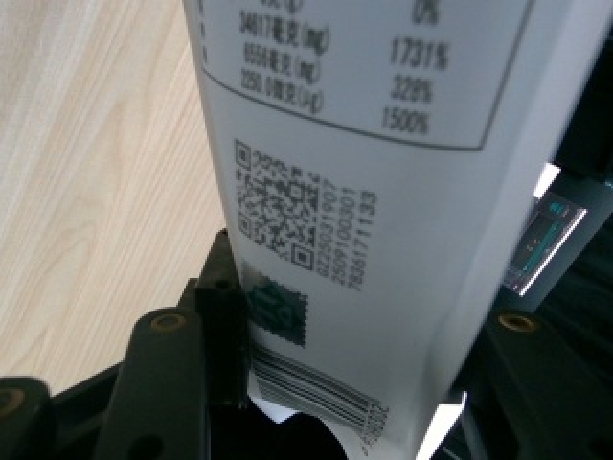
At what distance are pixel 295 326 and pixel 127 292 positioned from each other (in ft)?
0.895

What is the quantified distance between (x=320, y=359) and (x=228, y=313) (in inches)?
0.79

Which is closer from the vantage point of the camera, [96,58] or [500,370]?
[500,370]

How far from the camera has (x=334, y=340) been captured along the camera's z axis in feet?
0.254

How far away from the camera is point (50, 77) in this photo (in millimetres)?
175

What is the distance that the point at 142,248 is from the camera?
0.299 metres

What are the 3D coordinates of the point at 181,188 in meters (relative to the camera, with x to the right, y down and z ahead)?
(-0.093, -0.030, 0.303)

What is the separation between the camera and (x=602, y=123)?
4.004 ft

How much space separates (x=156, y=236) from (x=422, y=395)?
268 millimetres

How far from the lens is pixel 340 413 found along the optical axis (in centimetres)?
8.8

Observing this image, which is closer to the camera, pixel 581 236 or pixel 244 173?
pixel 244 173

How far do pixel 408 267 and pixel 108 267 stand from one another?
0.263 metres

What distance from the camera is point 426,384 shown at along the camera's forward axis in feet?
0.251

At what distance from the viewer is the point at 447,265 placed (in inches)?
2.41

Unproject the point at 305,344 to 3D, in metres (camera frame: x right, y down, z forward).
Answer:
(0.000, 0.022, 0.081)

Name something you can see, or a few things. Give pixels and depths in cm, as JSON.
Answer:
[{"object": "packet", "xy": [376, 192], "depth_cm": 5.7}]

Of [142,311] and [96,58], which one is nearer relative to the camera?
[96,58]

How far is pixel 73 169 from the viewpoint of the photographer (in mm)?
211
